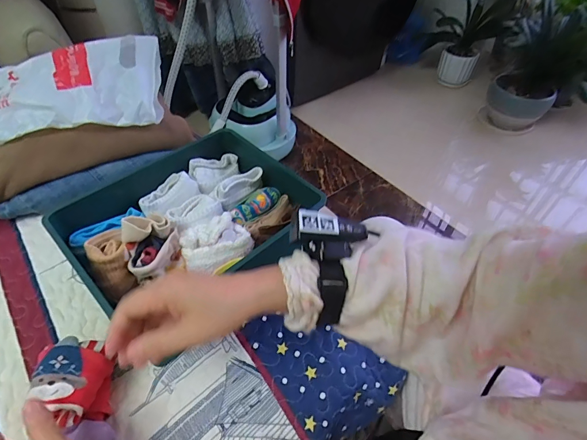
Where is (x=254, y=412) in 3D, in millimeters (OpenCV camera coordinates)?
(-46, 224, 422)

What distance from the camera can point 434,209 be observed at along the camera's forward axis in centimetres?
268.0

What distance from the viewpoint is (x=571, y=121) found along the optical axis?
163.8 centimetres

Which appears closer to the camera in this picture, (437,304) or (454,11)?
(437,304)

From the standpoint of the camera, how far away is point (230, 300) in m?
0.299

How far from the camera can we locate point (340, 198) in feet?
4.196

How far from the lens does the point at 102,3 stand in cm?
124.4

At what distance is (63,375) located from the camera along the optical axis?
37.4cm

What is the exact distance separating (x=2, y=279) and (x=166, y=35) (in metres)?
1.160

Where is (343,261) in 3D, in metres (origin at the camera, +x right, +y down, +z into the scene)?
(0.046, 0.038, 0.329)

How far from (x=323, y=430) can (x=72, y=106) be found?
60.2 centimetres

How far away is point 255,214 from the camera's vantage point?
1.738ft

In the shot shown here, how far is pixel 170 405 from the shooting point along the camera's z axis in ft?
1.381

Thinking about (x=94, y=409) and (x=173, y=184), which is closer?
(x=94, y=409)

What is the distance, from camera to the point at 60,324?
18.78 inches

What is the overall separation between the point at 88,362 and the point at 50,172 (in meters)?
0.352

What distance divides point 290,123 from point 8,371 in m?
1.153

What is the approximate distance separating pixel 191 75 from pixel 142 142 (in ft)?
2.958

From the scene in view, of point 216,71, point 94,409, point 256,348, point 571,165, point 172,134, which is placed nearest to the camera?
point 94,409

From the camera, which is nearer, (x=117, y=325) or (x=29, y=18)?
(x=117, y=325)

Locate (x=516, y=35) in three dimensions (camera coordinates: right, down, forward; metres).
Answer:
(1.049, -0.870, 1.676)

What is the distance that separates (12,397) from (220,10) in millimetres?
1169

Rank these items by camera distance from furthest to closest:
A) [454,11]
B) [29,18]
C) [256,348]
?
[454,11] → [29,18] → [256,348]
